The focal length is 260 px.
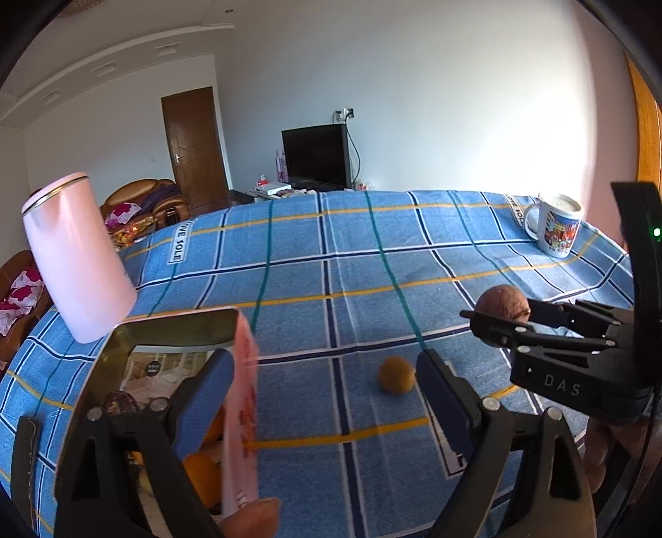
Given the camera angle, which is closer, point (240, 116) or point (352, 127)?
point (352, 127)

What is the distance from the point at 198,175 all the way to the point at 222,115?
1079 millimetres

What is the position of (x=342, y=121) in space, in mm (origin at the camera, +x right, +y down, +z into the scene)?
(128, -1087, 1450)

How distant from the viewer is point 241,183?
3.581 m

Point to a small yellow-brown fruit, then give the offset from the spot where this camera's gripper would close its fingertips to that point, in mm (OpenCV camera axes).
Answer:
(396,375), offset (49, 28, 28)

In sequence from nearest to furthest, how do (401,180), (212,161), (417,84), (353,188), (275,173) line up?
1. (417,84)
2. (401,180)
3. (353,188)
4. (275,173)
5. (212,161)

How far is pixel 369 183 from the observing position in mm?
1550

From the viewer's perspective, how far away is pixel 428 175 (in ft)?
4.015

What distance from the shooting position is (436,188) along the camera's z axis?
1223mm

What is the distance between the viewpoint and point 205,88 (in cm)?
289.4

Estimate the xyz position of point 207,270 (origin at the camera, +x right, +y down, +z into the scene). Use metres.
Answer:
(-0.167, -0.018, 0.335)

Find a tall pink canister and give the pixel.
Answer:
(79,261)

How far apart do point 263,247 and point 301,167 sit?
1.722m

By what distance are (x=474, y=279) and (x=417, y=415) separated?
198 mm

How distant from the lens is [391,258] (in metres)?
0.328

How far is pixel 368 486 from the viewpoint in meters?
0.114

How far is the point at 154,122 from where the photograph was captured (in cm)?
264.5

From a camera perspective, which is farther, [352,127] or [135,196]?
[135,196]

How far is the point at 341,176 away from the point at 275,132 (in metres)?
1.248
